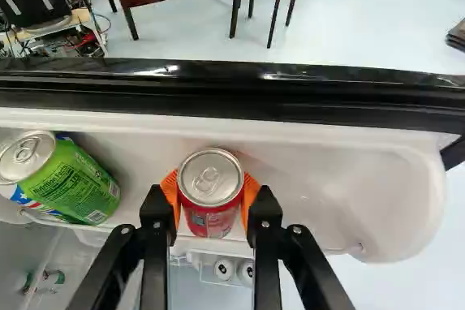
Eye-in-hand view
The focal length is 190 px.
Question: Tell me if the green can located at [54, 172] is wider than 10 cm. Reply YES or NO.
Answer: NO.

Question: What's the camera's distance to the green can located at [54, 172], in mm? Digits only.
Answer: 167

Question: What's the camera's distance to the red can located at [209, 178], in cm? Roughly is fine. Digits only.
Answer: 14

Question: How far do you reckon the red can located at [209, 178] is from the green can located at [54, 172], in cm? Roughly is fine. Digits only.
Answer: 14

